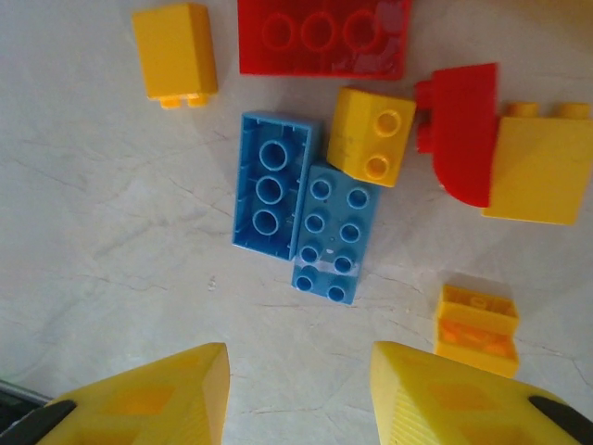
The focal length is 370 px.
Query: Suppose a robot labels objects in order along a horizontal pass, and the blue brick at 279,147 gets a later label than the yellow brick at 544,153. Did it start at the right or left?
a: left
b: right
Result: b
Query: If x increases rightward in the image, is the image x of the small yellow lego at 372,127 minus the image x of the blue brick at 279,147 negative or positive?
a: positive
b: negative
Result: a
Query: Cutting a strip off one side of this photo to lose the yellow brick at 544,153 but keep the small yellow lego at 372,127, which side should I cut, right or left?
a: left
b: right
Result: b
